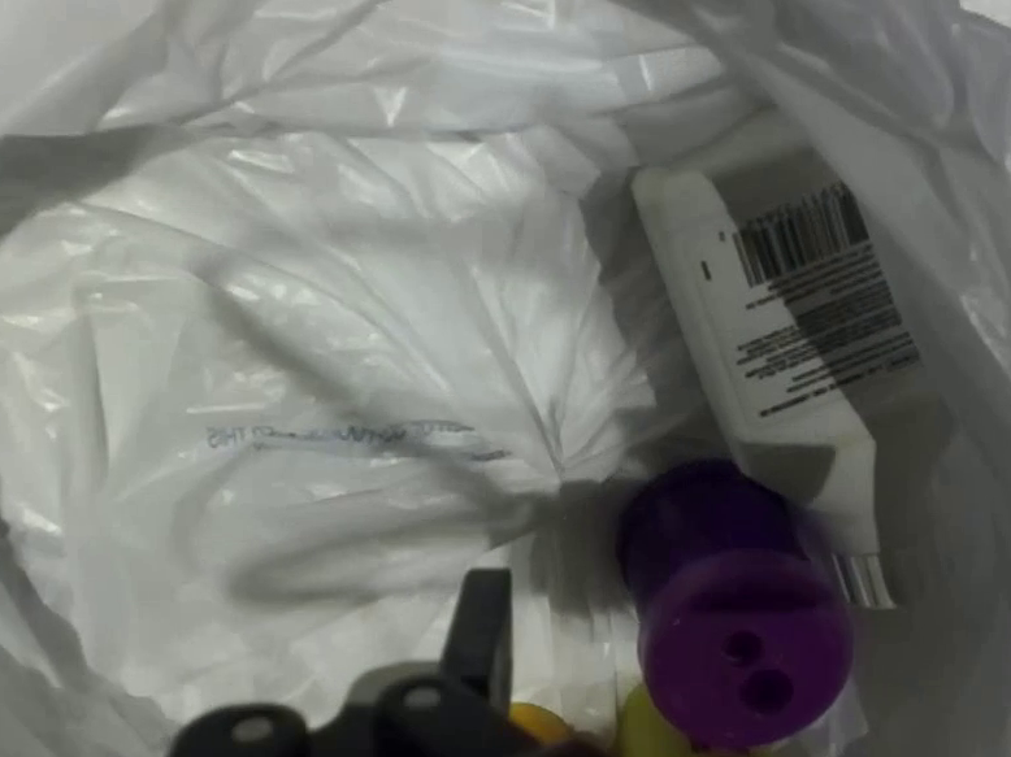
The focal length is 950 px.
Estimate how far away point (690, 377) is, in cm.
23.0
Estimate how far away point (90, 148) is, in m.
0.20
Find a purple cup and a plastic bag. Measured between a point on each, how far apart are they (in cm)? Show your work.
Purple cup: at (745, 625), depth ~ 20.3 cm
Plastic bag: at (218, 348), depth ~ 21.5 cm
Gap across the image ~ 13.2 cm
Depth gap = 21.5 - 20.3 = 1.2 cm
Straight-line distance = sqrt(gap across the image**2 + depth gap**2) = sqrt(13.2**2 + 1.2**2) = 13.3 cm
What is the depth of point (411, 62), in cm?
19.3
